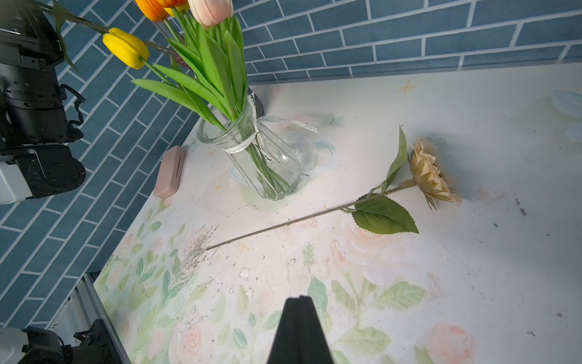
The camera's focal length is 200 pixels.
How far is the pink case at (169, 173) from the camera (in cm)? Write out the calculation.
True size ≈ 16.0 cm
Edges: (163, 198), (177, 146)
Size in the image = sqrt((177 - 163)^2 + (198 - 146)^2) = 54 px
Distance from the camera = focal length * true size / size in the image = 200 * 16.0 / 54 = 59.3 cm
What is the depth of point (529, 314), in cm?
21.3
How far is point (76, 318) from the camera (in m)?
0.551
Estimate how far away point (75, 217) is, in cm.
57.8
